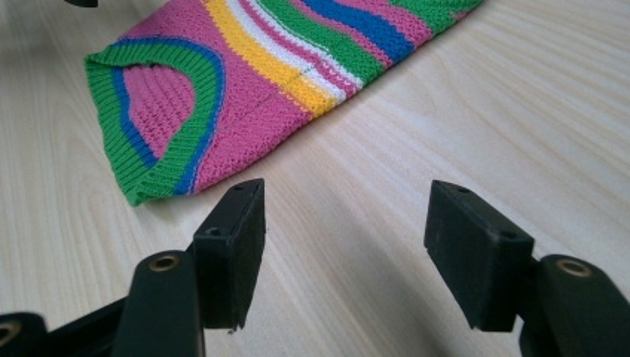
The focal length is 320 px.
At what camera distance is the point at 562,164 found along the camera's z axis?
12.9cm

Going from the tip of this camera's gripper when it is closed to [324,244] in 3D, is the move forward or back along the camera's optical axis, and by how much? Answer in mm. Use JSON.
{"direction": "forward", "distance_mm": 26}

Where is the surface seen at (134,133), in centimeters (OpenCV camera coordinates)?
(-10.4, -2.6, 18.5)

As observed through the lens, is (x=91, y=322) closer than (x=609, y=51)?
Yes

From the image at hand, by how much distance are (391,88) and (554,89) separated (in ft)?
0.237

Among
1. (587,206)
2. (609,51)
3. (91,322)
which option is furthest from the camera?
(609,51)

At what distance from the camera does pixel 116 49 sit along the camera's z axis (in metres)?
0.223

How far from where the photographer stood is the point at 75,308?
15.3cm

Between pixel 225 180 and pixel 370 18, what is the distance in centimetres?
11.8

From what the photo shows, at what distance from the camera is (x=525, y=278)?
6.7cm

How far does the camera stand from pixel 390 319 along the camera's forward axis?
0.120 metres

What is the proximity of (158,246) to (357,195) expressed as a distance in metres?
0.099

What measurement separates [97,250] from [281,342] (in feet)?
0.360

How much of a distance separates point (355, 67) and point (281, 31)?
2.33 inches

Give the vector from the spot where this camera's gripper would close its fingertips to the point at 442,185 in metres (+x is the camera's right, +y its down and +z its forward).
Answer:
(0.027, -0.005, -0.022)

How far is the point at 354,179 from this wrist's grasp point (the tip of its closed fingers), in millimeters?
37

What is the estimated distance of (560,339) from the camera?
51mm

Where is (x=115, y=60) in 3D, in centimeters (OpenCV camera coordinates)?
(-13.7, -8.1, 22.0)

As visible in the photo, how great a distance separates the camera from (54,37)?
0.885 ft

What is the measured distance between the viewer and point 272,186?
157 mm

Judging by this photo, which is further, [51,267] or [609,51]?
[51,267]

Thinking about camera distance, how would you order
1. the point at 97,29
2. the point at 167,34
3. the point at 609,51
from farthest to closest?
1. the point at 97,29
2. the point at 167,34
3. the point at 609,51

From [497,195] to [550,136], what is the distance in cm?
3.6

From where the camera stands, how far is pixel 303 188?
152 mm

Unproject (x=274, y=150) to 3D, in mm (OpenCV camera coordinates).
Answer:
(-21, -14, 166)

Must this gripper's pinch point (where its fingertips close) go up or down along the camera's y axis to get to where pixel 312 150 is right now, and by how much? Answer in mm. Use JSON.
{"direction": "up", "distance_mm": 20}

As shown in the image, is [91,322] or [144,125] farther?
[144,125]
